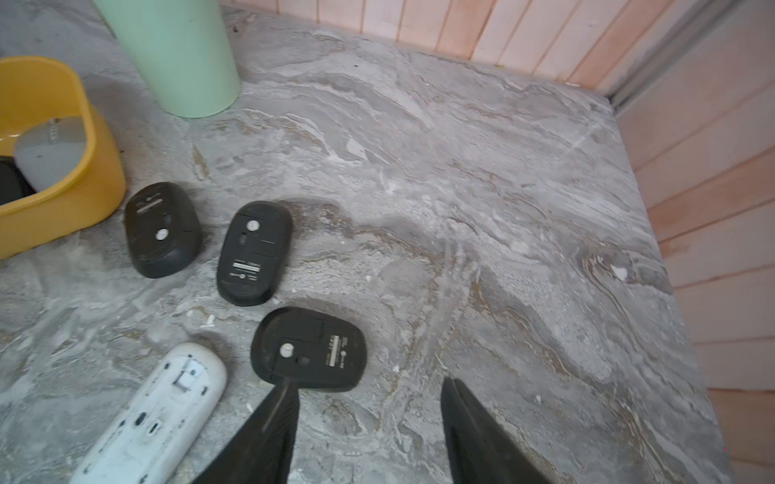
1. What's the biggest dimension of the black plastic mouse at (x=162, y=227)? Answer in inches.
4 in.
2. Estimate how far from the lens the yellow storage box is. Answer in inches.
10 in.
